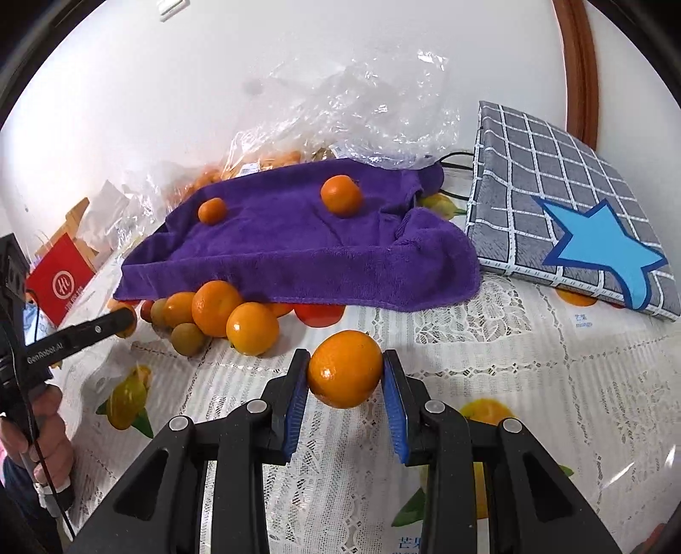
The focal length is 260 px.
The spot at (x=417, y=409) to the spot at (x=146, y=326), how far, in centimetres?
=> 25.5 centimetres.
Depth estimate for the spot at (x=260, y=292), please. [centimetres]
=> 19.3 centimetres.
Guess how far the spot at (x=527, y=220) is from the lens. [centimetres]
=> 18.1 centimetres.
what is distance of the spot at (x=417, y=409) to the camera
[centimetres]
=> 7.7 centimetres.
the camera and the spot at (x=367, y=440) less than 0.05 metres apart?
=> Nope.
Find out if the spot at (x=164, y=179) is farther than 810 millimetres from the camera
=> Nope.
